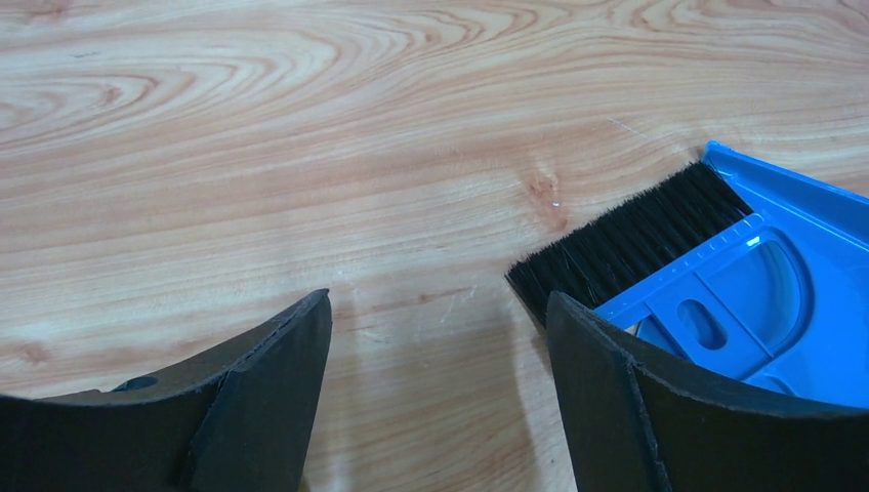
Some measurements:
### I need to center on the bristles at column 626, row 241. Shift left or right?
right

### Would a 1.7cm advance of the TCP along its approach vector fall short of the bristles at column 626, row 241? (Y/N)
Y.

